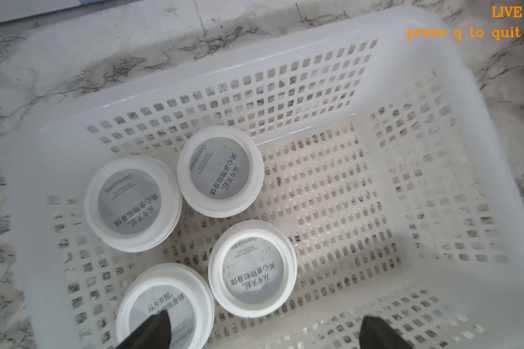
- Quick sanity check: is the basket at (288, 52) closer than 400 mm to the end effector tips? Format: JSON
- {"value": true}
